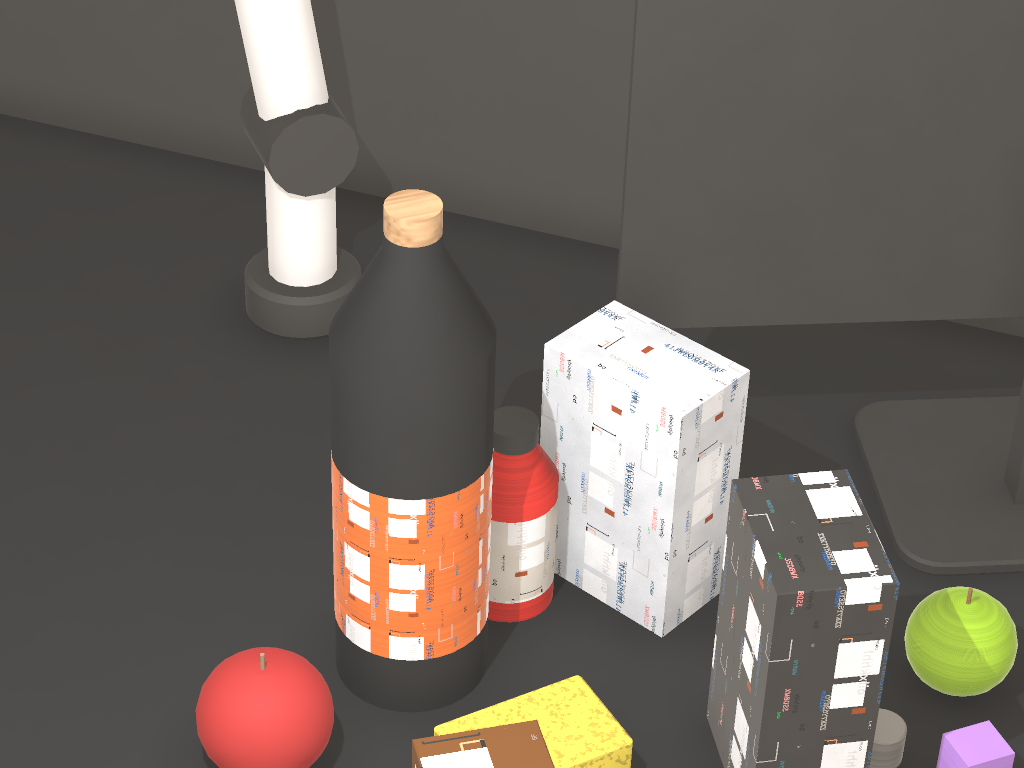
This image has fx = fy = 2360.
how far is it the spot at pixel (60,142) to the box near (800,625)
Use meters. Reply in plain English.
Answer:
The distance separating the spot at pixel (60,142) and the box near (800,625) is roughly 0.88 meters.
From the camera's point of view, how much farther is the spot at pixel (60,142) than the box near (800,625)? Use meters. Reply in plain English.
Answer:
The extra depth of the spot at pixel (60,142) over the box near (800,625) is 0.65 meters.
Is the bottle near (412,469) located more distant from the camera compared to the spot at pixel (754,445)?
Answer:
No.
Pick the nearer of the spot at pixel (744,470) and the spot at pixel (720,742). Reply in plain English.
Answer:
The spot at pixel (744,470) and the spot at pixel (720,742) differ in depth, and the closer of them is the spot at pixel (720,742).
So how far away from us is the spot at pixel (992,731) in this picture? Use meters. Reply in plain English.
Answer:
The spot at pixel (992,731) lies at roughly 1.29 meters from the camera.
